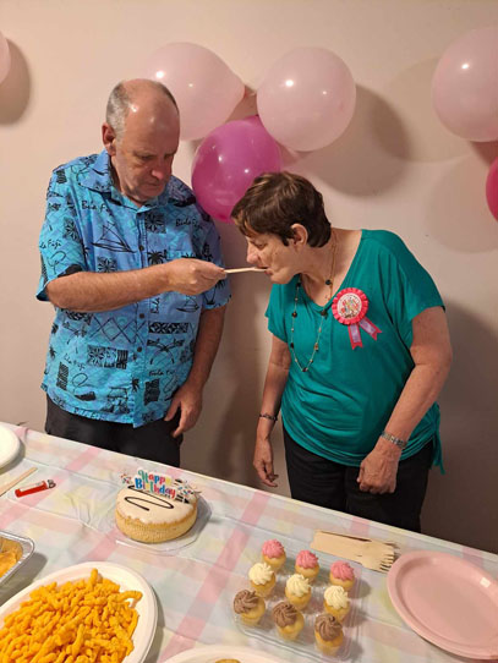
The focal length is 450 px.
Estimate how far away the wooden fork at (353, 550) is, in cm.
95.8
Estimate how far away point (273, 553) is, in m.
0.902
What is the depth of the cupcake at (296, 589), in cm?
82.3
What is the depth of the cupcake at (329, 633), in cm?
74.7
